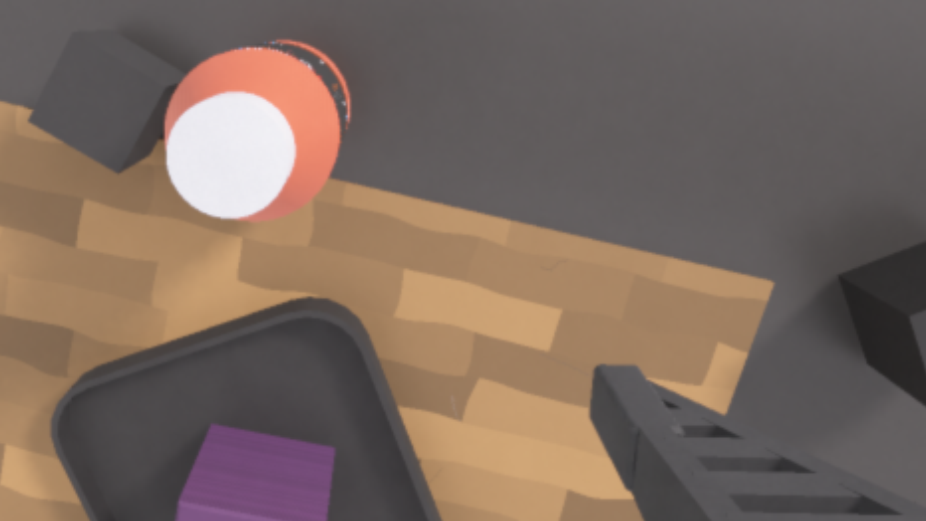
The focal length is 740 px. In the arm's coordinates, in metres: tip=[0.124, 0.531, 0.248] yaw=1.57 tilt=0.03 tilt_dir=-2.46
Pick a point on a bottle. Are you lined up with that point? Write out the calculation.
Bottle: at (257, 130)
Spot straight below the gripper: (354, 139)
Offset right in the image ~ -0.019 m
Offset up in the image ~ 0.019 m
Image right, in the arm's axes = (cos(yaw), sin(yaw)) = (cos(1.57), sin(1.57)) = (0.001, 1.000)
Image up, in the arm's axes = (-sin(yaw), cos(yaw)) = (-1.000, 0.001)
Move = offset right * image right + offset up * image up = -0.019 * (0.001, 1.000) + 0.019 * (-1.000, 0.001) = (-0.019, -0.019) m
New position = tip + move = (0.124, 0.531) + (-0.019, -0.019) = (0.105, 0.512) m
Distance to move = sqrt((-0.019)**2 + (-0.019)**2) = 0.027 m
Lined up (within 0.02 m)? 0.027 >= 0.02, so no
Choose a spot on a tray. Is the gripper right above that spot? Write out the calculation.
Tray: at (279, 392)
Spot straight below the gripper: (354, 139)
Offset right in the image ~ -0.029 m
Offset up in the image ~ -0.105 m
Image right, in the arm's axes = (cos(yaw), sin(yaw)) = (cos(1.57), sin(1.57)) = (0.001, 1.000)
Image up, in the arm's axes = (-sin(yaw), cos(yaw)) = (-1.000, 0.001)
Move = offset right * image right + offset up * image up = -0.029 * (0.001, 1.000) + (-0.105) * (-1.000, 0.001) = (0.105, -0.029) m
New position = tip + move = (0.124, 0.531) + (0.105, -0.029) = (0.229, 0.502) m
Distance to move = sqrt(0.105**2 + (-0.029)**2) = 0.109 m
Lined up (within 0.02 m)? 0.109 >= 0.02, so no
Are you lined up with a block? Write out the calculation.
Block: at (108, 98)
Spot straight below the gripper: (354, 139)
Offset right in the image ~ -0.081 m
Offset up in the image ~ 0.019 m
Image right, in the arm's axes = (cos(yaw), sin(yaw)) = (cos(1.57), sin(1.57)) = (0.001, 1.000)
Image up, in the arm's axes = (-sin(yaw), cos(yaw)) = (-1.000, 0.001)
Move = offset right * image right + offset up * image up = -0.081 * (0.001, 1.000) + 0.019 * (-1.000, 0.001) = (-0.019, -0.081) m
New position = tip + move = (0.124, 0.531) + (-0.019, -0.081) = (0.105, 0.450) m
Distance to move = sqrt((-0.019)**2 + (-0.081)**2) = 0.083 m
Lined up (within 0.02 m)? 0.083 >= 0.02, so no
